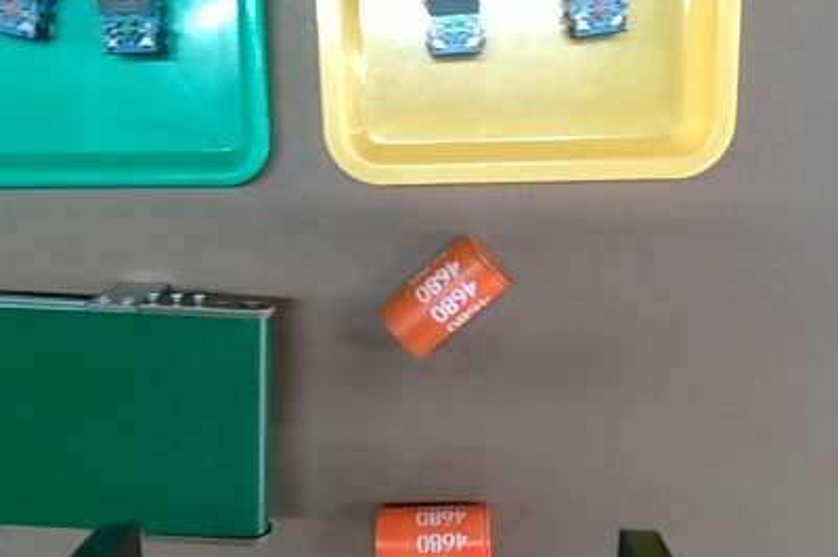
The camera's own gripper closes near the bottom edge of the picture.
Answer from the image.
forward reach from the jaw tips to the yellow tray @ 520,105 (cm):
39.8
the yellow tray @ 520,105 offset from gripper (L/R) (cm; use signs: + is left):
-6.8
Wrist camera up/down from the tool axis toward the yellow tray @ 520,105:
up
